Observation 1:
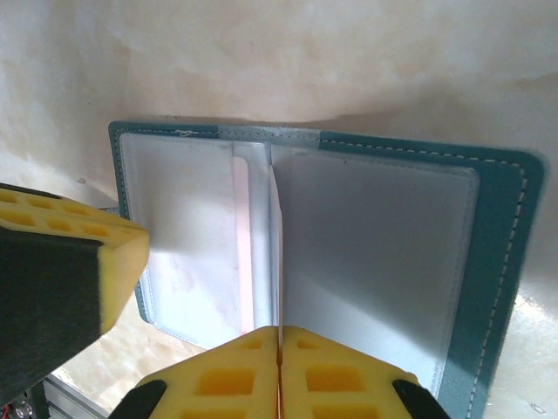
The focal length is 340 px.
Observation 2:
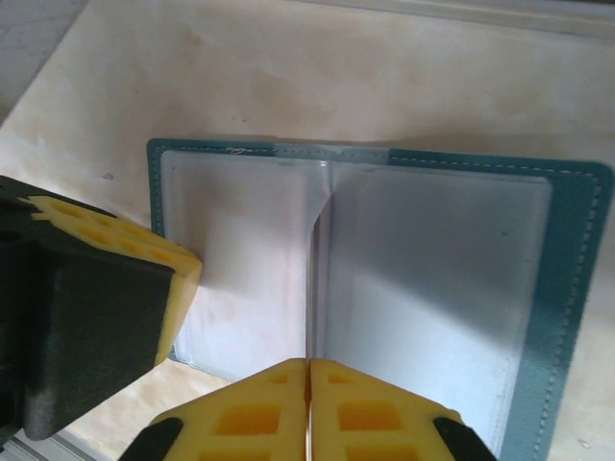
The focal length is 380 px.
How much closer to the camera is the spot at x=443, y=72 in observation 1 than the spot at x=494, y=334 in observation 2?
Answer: 3.4 centimeters
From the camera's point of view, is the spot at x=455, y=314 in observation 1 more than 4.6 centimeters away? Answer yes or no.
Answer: yes
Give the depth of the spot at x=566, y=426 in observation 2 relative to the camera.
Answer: 12.5 centimeters
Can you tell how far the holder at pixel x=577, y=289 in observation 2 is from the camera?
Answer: 11.3 centimeters
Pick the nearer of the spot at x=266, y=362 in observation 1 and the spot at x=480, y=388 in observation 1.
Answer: the spot at x=266, y=362 in observation 1
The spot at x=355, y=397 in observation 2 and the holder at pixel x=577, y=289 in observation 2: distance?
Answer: 8.6 centimeters
